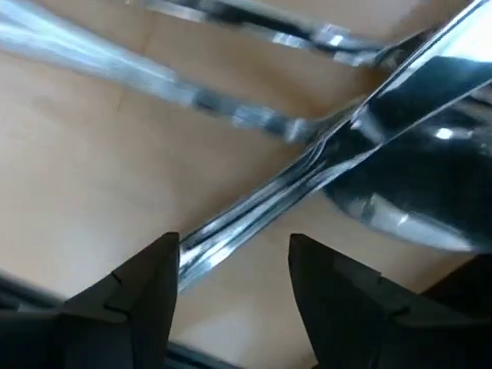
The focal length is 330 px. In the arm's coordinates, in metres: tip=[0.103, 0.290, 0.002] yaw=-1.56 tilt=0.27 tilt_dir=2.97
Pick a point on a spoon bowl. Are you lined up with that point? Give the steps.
Spoon bowl: at (429, 195)
Where the gripper would land: (236, 238)
Offset right in the picture: about 0.057 m
Offset up in the picture: about 0.018 m
Picture right, in the arm's axes = (cos(yaw), sin(yaw)) = (cos(-1.56), sin(-1.56)) = (0.011, -1.000)
Picture up, in the arm's axes = (-sin(yaw), cos(yaw)) = (1.000, 0.011)
Move = offset right * picture right + offset up * picture up = 0.057 * (0.011, -1.000) + 0.018 * (1.000, 0.011) = (0.019, -0.057) m
New position = tip + move = (0.103, 0.290) + (0.019, -0.057) = (0.122, 0.233) m
Distance to move = sqrt(0.019^2 + (-0.057)^2) = 0.060 m
Lined up (within 0.02 m)? 0.060 >= 0.02, so no
